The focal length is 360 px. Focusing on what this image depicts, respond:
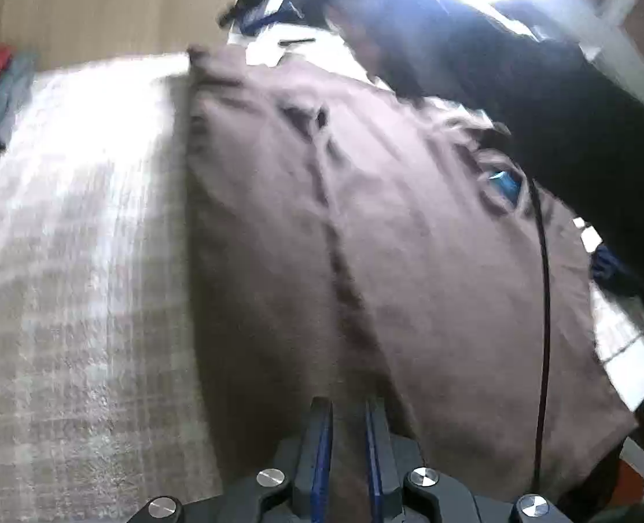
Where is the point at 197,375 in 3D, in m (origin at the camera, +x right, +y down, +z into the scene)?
(-0.062, 0.054, 0.162)

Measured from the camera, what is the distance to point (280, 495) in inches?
2.62

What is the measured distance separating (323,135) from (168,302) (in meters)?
0.205

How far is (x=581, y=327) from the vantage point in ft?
0.797

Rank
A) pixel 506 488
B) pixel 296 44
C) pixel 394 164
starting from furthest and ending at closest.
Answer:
pixel 296 44
pixel 394 164
pixel 506 488

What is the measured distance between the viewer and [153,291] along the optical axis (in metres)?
0.185

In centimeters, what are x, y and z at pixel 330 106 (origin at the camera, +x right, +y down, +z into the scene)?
(0.7, -17.3, 37.1)

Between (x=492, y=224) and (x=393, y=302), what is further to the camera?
(x=492, y=224)

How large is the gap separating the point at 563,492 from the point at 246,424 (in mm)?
204

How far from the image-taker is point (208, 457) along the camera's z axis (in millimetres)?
138

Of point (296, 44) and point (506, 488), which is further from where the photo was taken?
point (296, 44)

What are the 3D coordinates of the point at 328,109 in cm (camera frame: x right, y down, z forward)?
(0.5, -16.6, 36.4)

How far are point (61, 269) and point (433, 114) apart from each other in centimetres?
43.5

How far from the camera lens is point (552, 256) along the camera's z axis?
29.6 centimetres

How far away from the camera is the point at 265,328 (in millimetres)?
172

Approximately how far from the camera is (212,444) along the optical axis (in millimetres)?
143

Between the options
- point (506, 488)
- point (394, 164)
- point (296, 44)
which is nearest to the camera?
point (506, 488)

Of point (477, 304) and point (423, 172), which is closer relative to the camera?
point (477, 304)

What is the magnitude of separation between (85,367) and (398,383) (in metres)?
0.166

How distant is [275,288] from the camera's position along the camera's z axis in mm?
186

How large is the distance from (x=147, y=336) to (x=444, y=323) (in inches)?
6.90

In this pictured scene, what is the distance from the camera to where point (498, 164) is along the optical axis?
35.4 centimetres

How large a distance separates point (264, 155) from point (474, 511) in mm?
247
